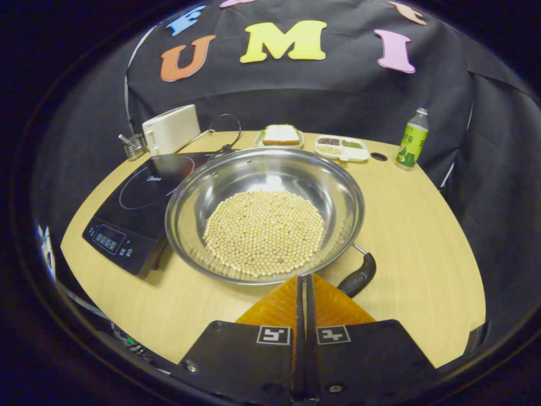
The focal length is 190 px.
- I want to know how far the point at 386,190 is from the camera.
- 345 mm
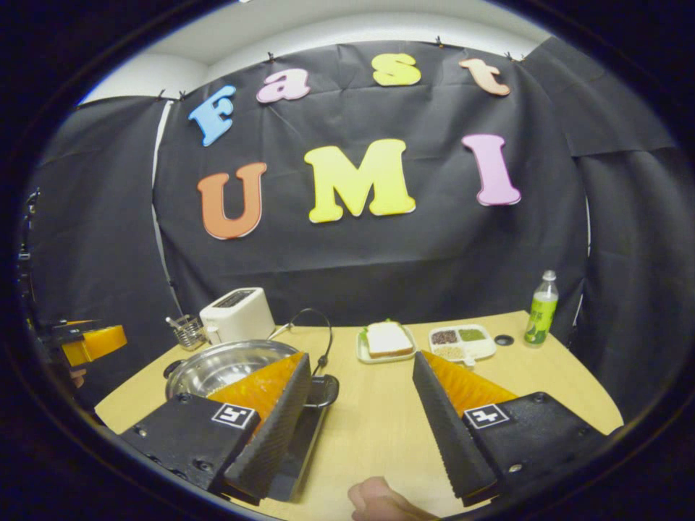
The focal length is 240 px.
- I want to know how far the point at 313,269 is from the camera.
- 829 mm
